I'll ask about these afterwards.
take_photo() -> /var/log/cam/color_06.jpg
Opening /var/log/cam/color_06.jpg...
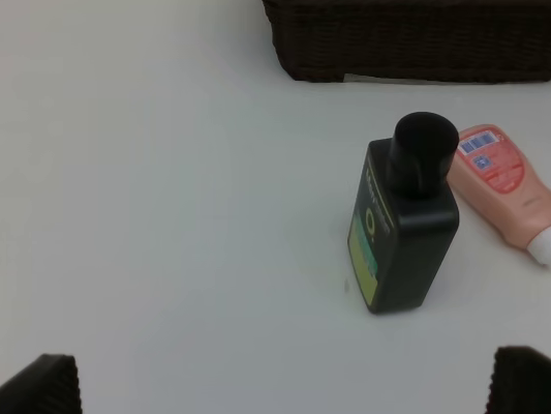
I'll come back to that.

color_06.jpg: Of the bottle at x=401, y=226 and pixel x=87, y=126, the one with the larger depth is pixel x=87, y=126.
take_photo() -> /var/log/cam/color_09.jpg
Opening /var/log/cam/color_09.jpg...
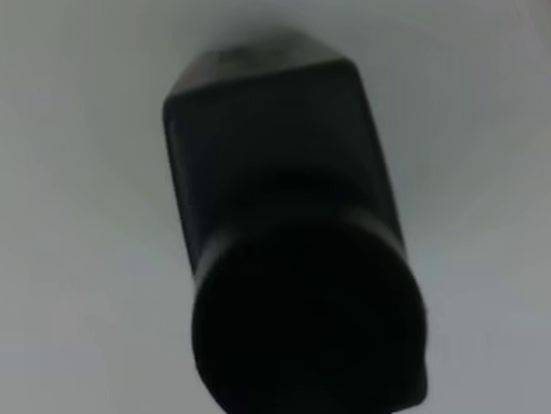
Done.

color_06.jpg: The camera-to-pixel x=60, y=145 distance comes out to 481 mm.
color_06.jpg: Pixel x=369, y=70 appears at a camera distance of 522 mm.
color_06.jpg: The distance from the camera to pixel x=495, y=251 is 439 mm.
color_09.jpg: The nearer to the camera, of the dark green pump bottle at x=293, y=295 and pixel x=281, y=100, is the dark green pump bottle at x=293, y=295.
